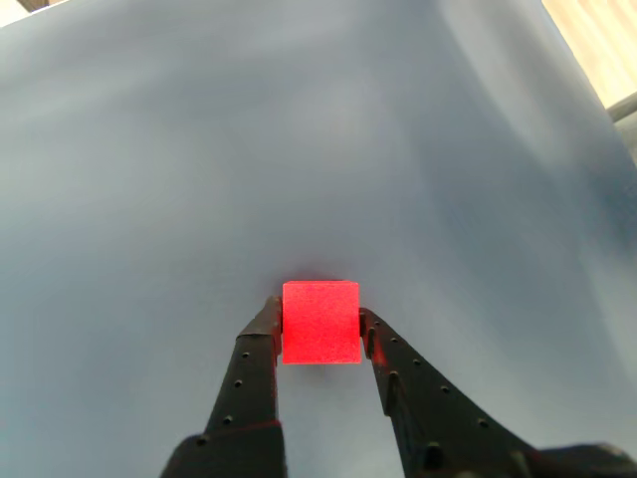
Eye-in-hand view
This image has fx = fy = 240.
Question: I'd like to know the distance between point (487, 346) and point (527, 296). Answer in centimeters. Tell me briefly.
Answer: Estimated: 4.3 centimeters.

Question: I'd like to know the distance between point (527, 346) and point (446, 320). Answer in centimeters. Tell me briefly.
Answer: Estimated: 5.5 centimeters.

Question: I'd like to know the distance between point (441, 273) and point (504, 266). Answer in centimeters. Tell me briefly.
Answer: Estimated: 4.3 centimeters.

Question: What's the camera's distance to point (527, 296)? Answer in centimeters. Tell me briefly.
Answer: It's 16.2 centimeters away.

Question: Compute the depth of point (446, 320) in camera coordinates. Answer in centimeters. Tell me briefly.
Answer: Estimated at 15.9 centimeters.

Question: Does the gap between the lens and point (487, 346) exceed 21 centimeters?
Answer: no

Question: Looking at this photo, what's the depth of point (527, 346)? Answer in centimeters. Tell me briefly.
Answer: Estimated at 15.8 centimeters.

